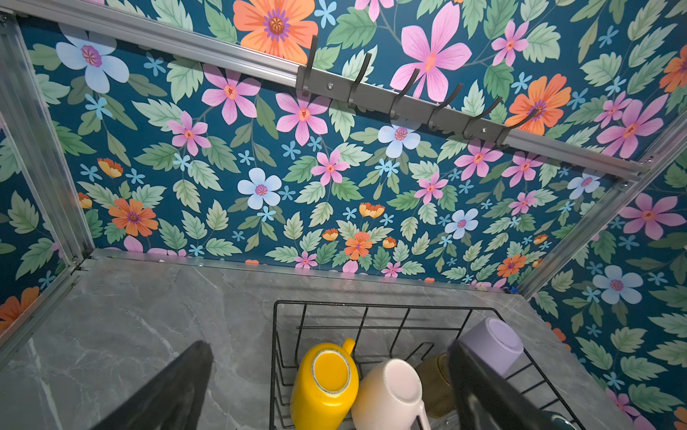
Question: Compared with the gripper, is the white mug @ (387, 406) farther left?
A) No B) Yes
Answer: A

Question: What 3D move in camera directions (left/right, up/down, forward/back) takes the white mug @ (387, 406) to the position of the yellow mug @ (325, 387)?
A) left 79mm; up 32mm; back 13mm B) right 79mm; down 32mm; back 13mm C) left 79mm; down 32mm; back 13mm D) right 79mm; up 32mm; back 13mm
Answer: A

